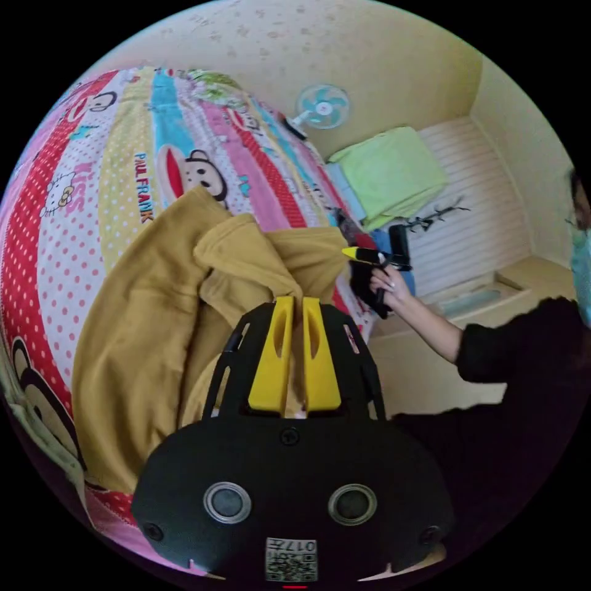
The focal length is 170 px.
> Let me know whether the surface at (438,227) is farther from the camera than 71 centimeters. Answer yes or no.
yes
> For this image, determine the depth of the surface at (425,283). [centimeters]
197.5 centimeters, roughly.
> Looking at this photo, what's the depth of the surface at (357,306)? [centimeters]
63.6 centimeters, roughly.
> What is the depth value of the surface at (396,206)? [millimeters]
About 1510 millimeters.
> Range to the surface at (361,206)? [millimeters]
Roughly 1628 millimeters.
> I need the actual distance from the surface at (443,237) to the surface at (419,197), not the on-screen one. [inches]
They're about 26.5 inches apart.
